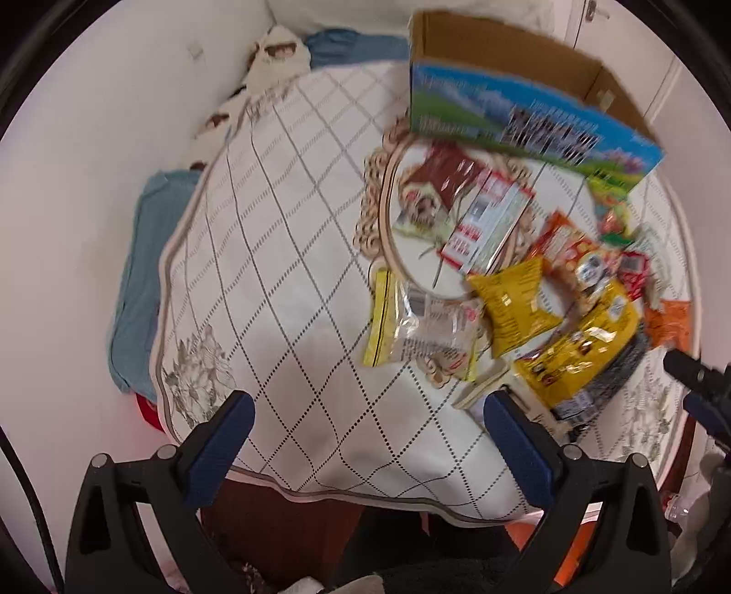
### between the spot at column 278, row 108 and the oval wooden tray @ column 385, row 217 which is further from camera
spot at column 278, row 108

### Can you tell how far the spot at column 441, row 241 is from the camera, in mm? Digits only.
252

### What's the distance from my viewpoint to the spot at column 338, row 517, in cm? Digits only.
90.7

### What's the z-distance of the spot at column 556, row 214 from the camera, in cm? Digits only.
22.6

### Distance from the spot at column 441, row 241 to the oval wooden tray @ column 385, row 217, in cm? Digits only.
5.9

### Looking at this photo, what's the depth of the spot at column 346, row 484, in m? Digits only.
0.307

